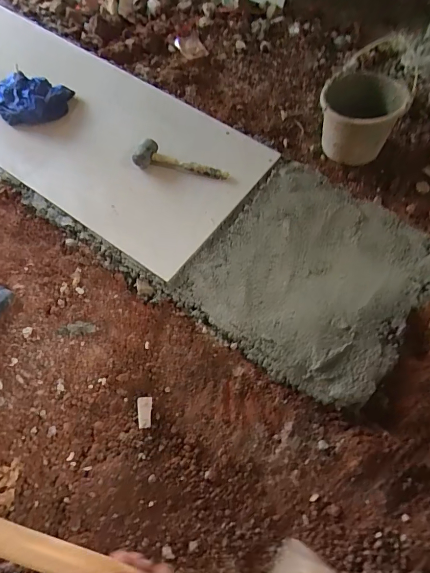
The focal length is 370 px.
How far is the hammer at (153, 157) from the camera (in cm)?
117.3
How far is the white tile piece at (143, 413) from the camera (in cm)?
88.9
